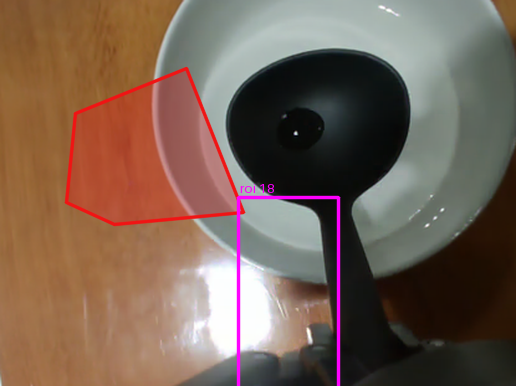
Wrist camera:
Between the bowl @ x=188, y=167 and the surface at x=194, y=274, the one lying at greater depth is the surface at x=194, y=274.
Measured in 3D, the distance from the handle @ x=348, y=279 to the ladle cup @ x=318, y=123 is 8.5 centimeters.
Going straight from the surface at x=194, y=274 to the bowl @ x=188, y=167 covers 8.5 centimeters.
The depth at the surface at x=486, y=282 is 34.1 centimeters.
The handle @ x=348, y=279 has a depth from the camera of 17.0 centimeters.
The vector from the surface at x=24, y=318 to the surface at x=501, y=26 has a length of 32.5 centimeters.
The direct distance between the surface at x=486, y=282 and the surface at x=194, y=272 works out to 18.0 centimeters.
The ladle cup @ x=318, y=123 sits 23.5 centimeters from the camera.
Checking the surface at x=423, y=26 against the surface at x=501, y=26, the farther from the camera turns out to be the surface at x=423, y=26.
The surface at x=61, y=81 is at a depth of 37.4 centimeters.
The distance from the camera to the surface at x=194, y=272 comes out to 35.6 centimeters.
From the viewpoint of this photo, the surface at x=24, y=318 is 36.3 centimeters away.
